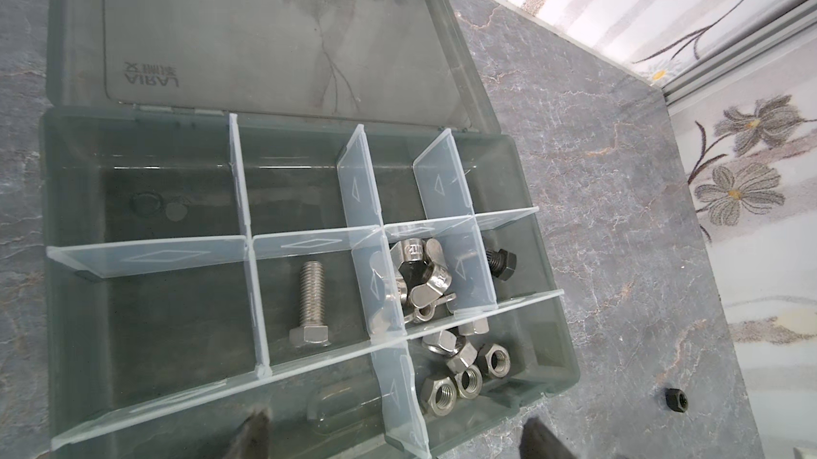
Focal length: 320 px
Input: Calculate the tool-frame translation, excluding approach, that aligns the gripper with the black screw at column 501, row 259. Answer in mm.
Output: right 94mm, then down 45mm
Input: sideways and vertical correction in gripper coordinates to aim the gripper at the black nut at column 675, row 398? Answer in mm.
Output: right 320mm, then down 219mm
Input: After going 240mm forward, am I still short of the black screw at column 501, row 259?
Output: no
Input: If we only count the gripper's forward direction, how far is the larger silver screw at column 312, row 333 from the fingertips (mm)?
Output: around 87mm
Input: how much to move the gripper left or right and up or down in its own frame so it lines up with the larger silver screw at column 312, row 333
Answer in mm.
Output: left 47mm, then down 40mm
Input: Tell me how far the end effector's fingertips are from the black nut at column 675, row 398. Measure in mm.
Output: around 431mm
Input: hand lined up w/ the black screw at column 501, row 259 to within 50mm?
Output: no
